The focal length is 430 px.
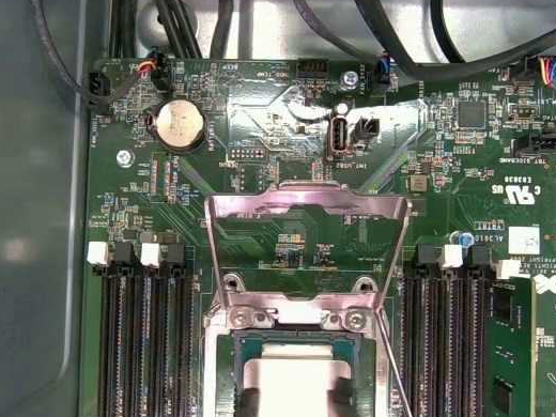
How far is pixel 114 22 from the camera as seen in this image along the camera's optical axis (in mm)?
201

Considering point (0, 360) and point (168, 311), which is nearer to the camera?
point (0, 360)

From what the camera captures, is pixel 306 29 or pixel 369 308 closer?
pixel 369 308

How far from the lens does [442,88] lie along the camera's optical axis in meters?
0.185

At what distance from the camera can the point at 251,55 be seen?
20.0cm

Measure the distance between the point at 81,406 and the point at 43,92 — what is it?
0.411 feet

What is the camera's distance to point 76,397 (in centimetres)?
17.1

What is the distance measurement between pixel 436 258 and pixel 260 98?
0.320 feet

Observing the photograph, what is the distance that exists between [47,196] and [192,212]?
0.055 meters

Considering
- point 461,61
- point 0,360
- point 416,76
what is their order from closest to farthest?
point 0,360 → point 416,76 → point 461,61

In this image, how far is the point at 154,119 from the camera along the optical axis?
0.175 meters

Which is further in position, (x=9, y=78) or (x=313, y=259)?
(x=313, y=259)

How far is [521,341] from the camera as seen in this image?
0.148 metres

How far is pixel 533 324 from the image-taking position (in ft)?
0.469

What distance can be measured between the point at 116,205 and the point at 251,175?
59 mm

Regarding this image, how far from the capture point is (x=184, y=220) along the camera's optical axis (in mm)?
179

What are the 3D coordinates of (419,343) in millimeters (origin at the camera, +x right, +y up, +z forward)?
(58, -56, 172)

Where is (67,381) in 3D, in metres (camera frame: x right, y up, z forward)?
(-0.085, -0.070, 0.165)

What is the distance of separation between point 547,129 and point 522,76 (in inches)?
0.98

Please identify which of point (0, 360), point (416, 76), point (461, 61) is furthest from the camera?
point (461, 61)

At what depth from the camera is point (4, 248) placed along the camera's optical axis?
127mm

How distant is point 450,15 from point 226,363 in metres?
0.185

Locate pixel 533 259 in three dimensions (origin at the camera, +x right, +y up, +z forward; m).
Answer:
(0.107, -0.021, 0.178)
